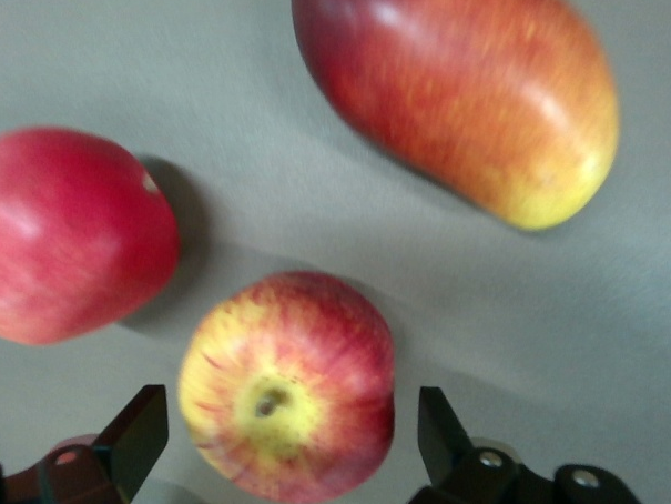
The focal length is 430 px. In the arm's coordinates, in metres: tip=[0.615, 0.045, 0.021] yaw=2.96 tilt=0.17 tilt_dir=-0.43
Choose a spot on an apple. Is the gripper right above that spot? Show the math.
Apple: at (286, 401)
Spot straight below the gripper: (292, 410)
Error right in the image ~ 0.007 m
Error up in the image ~ 0.019 m
Image right, in the arm's axes = (cos(yaw), sin(yaw)) = (cos(2.96), sin(2.96)) = (-0.984, 0.181)
Image up, in the arm's axes = (-sin(yaw), cos(yaw)) = (-0.181, -0.984)
Move = error right * image right + error up * image up = 0.007 * (-0.984, 0.181) + 0.019 * (-0.181, -0.984) = (-0.010, -0.017) m
Goal = tip + move = (0.615, 0.045) + (-0.010, -0.017) = (0.605, 0.028) m
Distance to move = sqrt((-0.010)**2 + (-0.017)**2) = 0.01972 m
Lined up (within 0.02 m)? 0.01972 < 0.02, so yes
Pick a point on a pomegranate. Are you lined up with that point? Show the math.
Pomegranate: at (60, 233)
Spot straight below the gripper: (292, 410)
Error right in the image ~ -0.062 m
Error up in the image ~ 0.069 m
Image right, in the arm's axes = (cos(yaw), sin(yaw)) = (cos(2.96), sin(2.96)) = (-0.984, 0.181)
Image up, in the arm's axes = (-sin(yaw), cos(yaw)) = (-0.181, -0.984)
Move = error right * image right + error up * image up = -0.062 * (-0.984, 0.181) + 0.069 * (-0.181, -0.984) = (0.049, -0.079) m
Goal = tip + move = (0.615, 0.045) + (0.049, -0.079) = (0.664, -0.034) m
Distance to move = sqrt(0.049**2 + (-0.079)**2) = 0.093 m
Lined up (within 0.02 m)? 0.093 >= 0.02, so no
